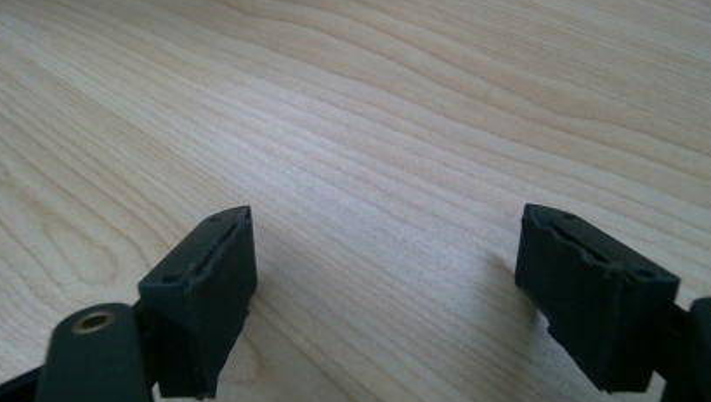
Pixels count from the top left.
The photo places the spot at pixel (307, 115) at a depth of 13 cm.
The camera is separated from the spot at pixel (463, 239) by 11 cm.
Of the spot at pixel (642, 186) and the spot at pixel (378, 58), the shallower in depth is the spot at pixel (642, 186).
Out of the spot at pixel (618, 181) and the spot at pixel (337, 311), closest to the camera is the spot at pixel (337, 311).
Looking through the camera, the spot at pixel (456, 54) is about 15 cm away.
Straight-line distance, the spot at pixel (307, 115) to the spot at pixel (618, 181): 11 cm.
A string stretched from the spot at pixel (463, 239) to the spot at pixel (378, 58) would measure 8 cm.
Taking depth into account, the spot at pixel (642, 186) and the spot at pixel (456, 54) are 8 cm apart.
